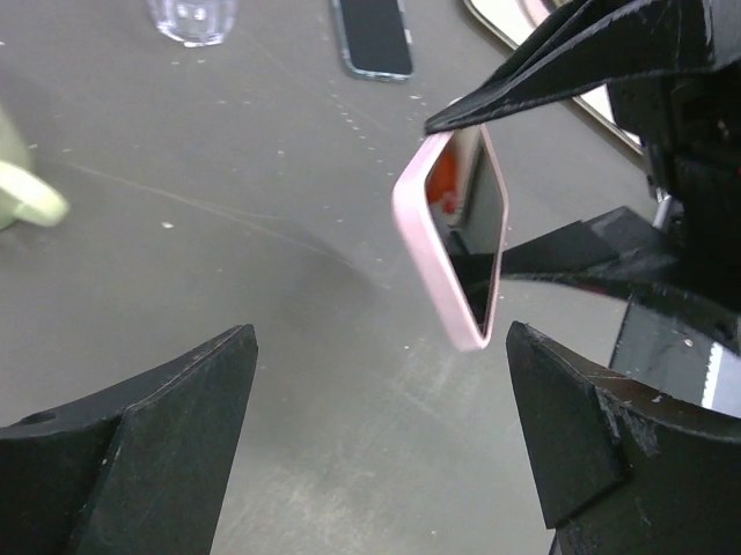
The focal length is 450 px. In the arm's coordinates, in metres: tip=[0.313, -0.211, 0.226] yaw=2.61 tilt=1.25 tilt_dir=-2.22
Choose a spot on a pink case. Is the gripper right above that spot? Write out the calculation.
Pink case: at (412, 216)
Going straight down, the gripper lands at: (294, 397)
Error right in the image ≈ 0.007 m
Error up in the image ≈ 0.038 m
Image right, in the arm's axes = (cos(yaw), sin(yaw)) = (cos(2.61), sin(2.61)) = (-0.862, 0.507)
Image up, in the arm's axes = (-sin(yaw), cos(yaw)) = (-0.507, -0.862)
Move = error right × image right + error up × image up = 0.007 × (-0.862, 0.507) + 0.038 × (-0.507, -0.862) = (-0.025, -0.029) m
Goal = tip + move = (0.313, -0.211) + (-0.025, -0.029) = (0.288, -0.240) m
Length of the move = √((-0.025)² + (-0.029)²) = 0.038 m
Lined up (within 0.02 m)? 0.038 ≥ 0.02, so no
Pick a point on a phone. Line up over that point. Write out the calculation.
Phone: at (448, 195)
Going straight down, the gripper lands at: (294, 397)
Error right in the image ≈ 0.030 m
Error up in the image ≈ 0.060 m
Image right, in the arm's axes = (cos(yaw), sin(yaw)) = (cos(2.61), sin(2.61)) = (-0.862, 0.507)
Image up, in the arm's axes = (-sin(yaw), cos(yaw)) = (-0.507, -0.862)
Move = error right × image right + error up × image up = 0.030 × (-0.862, 0.507) + 0.060 × (-0.507, -0.862) = (-0.056, -0.037) m
Goal = tip + move = (0.313, -0.211) + (-0.056, -0.037) = (0.257, -0.248) m
Length of the move = √((-0.056)² + (-0.037)²) = 0.067 m
Lined up before moving (within 0.02 m)? 0.067 ≥ 0.02, so no
